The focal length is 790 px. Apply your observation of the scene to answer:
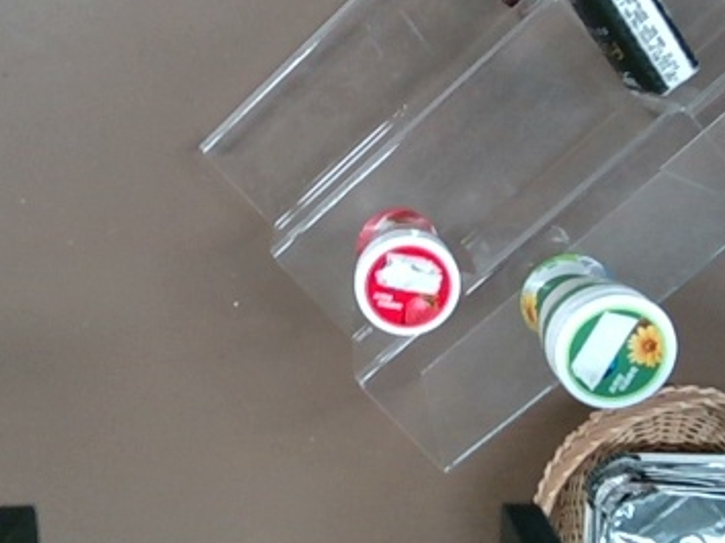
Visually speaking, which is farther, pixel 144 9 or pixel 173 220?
pixel 173 220

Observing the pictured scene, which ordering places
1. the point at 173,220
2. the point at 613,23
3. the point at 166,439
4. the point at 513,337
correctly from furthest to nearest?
1. the point at 166,439
2. the point at 173,220
3. the point at 513,337
4. the point at 613,23

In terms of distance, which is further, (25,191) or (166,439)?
(166,439)

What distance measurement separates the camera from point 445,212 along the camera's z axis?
0.565 metres

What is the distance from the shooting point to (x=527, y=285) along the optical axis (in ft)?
1.400

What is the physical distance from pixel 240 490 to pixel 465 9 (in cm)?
40.5

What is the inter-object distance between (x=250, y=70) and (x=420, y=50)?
0.119m

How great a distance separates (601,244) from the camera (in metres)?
0.433

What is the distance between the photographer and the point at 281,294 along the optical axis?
59.2 centimetres

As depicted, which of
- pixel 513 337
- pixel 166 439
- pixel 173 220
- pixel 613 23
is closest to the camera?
pixel 613 23

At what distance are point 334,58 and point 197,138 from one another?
0.113m

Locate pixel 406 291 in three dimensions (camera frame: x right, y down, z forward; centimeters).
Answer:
(2.2, 1.0, 41.4)

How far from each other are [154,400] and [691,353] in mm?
412

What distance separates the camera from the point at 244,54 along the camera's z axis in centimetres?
54.3

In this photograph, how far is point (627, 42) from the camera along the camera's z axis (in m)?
0.410

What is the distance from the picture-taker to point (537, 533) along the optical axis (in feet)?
0.413

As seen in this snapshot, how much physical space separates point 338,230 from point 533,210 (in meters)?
0.135

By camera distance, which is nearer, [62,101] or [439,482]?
[62,101]

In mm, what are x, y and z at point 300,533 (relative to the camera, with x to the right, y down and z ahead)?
(-51, 212, 646)

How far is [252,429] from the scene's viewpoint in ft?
2.038

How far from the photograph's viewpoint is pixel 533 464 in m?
0.631

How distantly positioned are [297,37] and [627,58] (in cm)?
22.6

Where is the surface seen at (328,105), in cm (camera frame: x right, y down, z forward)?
(-2.4, -11.8, 55.4)
